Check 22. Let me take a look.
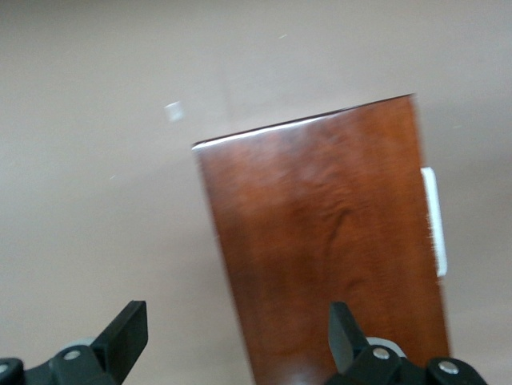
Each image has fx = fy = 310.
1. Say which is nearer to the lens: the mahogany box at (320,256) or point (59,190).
That's the mahogany box at (320,256).
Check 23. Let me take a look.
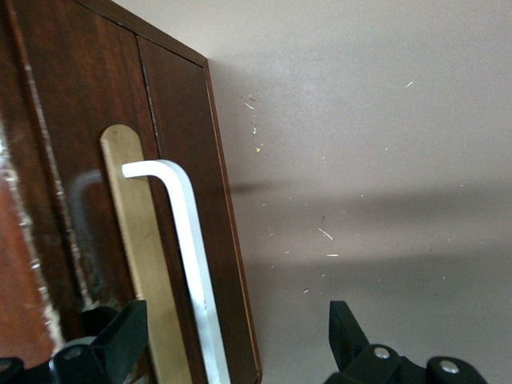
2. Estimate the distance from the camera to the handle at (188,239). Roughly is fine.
I'd estimate 0.16 metres.
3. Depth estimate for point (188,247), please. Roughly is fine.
Roughly 0.16 metres from the viewpoint.
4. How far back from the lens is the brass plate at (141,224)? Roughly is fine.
I'd say 0.16 metres.
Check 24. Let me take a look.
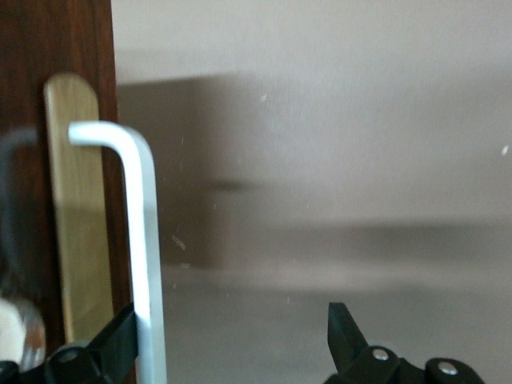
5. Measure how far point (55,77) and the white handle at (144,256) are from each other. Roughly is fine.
Approximately 0.09 metres.
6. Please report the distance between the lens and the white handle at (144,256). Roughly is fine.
Maybe 0.13 metres.
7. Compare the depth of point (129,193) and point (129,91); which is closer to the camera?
Point (129,193), I think.
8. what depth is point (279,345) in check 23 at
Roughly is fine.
Its depth is about 0.34 metres.
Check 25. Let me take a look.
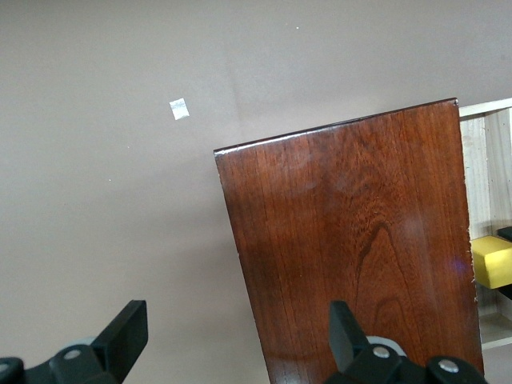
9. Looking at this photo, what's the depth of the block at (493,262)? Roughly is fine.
Estimated at 0.39 metres.
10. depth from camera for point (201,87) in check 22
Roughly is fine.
Around 0.55 metres.
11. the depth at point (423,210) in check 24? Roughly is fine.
It's roughly 0.24 metres from the lens.
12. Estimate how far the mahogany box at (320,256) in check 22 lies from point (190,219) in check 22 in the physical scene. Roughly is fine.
Just about 0.29 metres.
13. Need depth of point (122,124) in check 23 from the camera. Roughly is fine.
Point (122,124) in check 23 sits about 0.16 metres away.
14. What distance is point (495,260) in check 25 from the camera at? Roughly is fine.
I'd say 0.39 metres.
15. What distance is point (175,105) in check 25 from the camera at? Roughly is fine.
Roughly 0.50 metres.
